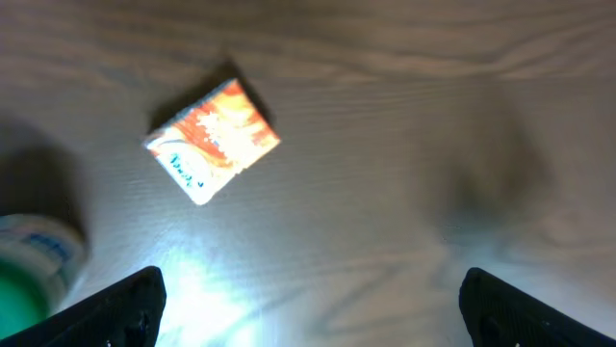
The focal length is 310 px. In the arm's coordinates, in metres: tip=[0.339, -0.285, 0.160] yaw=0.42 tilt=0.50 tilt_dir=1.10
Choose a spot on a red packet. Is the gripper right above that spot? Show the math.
Red packet: pixel (217, 138)
Where the gripper would land: (227, 187)
Offset right in the picture ≈ -0.010 m
Offset up in the picture ≈ 0.039 m
Picture right, in the arm's axes = (cos(yaw), sin(yaw)) = (cos(0.42), sin(0.42)) = (0.913, 0.408)
Picture up, in the arm's axes = (-sin(yaw), cos(yaw)) = (-0.408, 0.913)
Move = offset right × picture right + offset up × picture up = -0.010 × (0.913, 0.408) + 0.039 × (-0.408, 0.913) = (-0.025, 0.032) m
Target = tip + move = (0.339, -0.285) + (-0.025, 0.032) = (0.314, -0.253) m
Distance to move = √((-0.025)² + 0.032²) = 0.041 m
Lined up (within 0.02 m)? 0.041 ≥ 0.02, so no
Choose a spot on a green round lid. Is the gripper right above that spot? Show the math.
Green round lid: pixel (24, 309)
Where the gripper would land: (227, 187)
Offset right in the picture ≈ -0.101 m
Offset up in the picture ≈ -0.033 m
Picture right, in the arm's axes = (cos(yaw), sin(yaw)) = (cos(0.42), sin(0.42)) = (0.913, 0.408)
Picture up, in the arm's axes = (-sin(yaw), cos(yaw)) = (-0.408, 0.913)
Move = offset right × picture right + offset up × picture up = -0.101 × (0.913, 0.408) + (-0.033) × (-0.408, 0.913) = (-0.079, -0.071) m
Target = tip + move = (0.339, -0.285) + (-0.079, -0.071) = (0.260, -0.356) m
Distance to move = √((-0.079)² + (-0.071)²) = 0.106 m
Lined up (within 0.02 m)? 0.106 ≥ 0.02, so no
